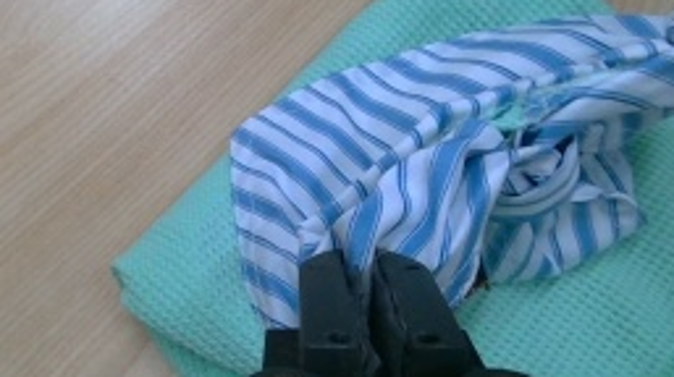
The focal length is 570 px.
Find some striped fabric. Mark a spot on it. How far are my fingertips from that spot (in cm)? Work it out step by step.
Where the fingertips would meet: pixel (347, 305), depth ≈ 11.4 cm
Striped fabric: pixel (439, 155), depth ≈ 10.9 cm
Forward = object depth − fingertip depth = 10.9 − 11.4 = -0.5 cm
Right of the fingertips ≈ 1.7 cm
Down from the fingertips ≈ -2.9 cm
Straight-line distance = √(forward² + right² + down²) = √((-0.5)² + 1.7² + (-2.9)²) = 3.4 cm
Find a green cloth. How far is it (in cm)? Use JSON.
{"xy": [633, 331], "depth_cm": 15.3}
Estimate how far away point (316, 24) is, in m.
0.201
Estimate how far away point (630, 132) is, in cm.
12.3
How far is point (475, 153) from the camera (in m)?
0.111
